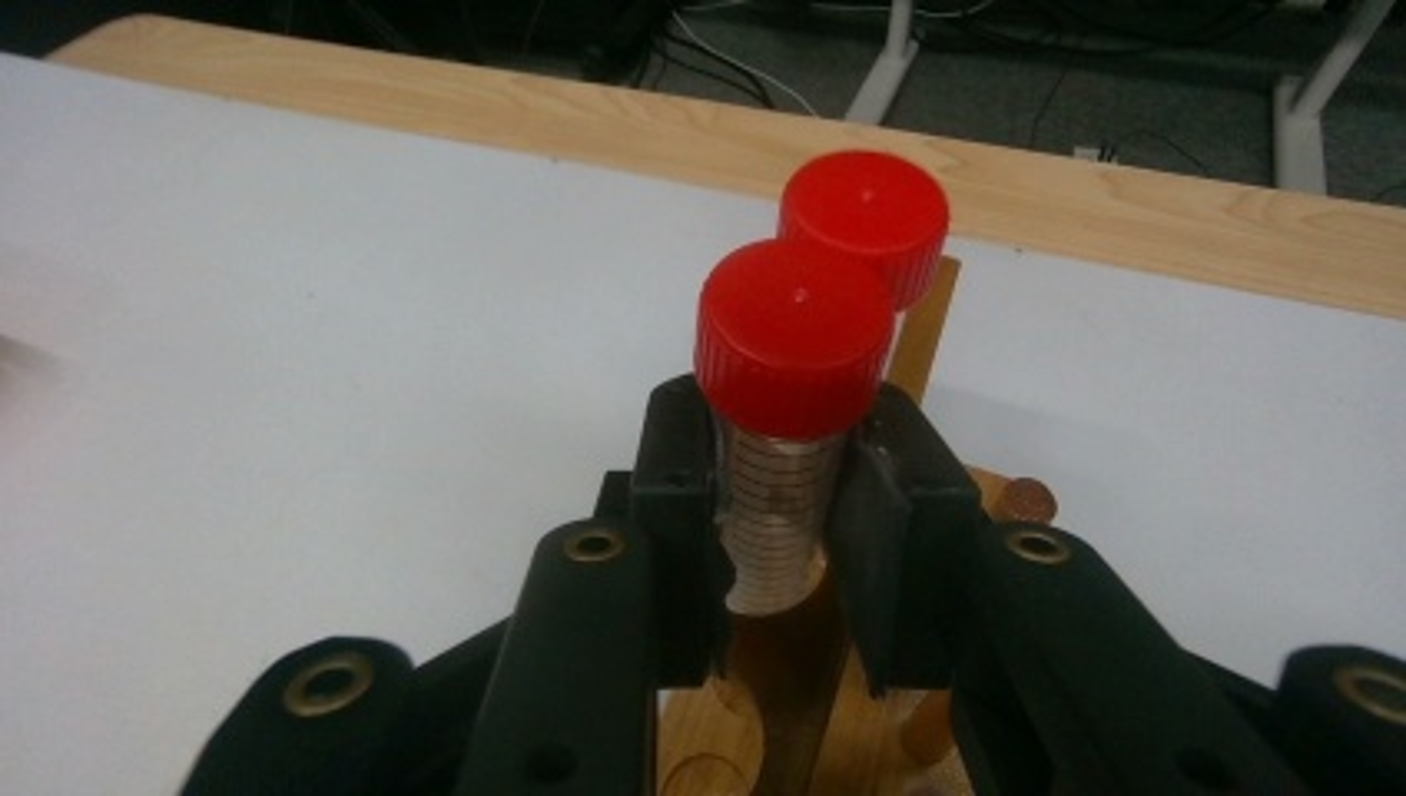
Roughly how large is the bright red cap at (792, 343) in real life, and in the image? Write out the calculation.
Physical span ≈ 2.2 cm
Endpoints: (779, 437), (806, 243)
Span in the image = √((806 - 779)² + (437 - 243)²) = 196 px
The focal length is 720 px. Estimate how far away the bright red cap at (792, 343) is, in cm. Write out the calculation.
Distance = focal length · physical span / span in the image = 720 · 2.2 / 196 = 8.1 cm
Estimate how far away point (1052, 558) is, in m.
0.07
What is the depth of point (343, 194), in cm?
31.7
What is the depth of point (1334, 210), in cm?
30.2
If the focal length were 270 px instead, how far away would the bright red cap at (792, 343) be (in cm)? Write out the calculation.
Distance = focal length · physical span / span in the image = 270 · 2.2 / 196 = 3.0 cm
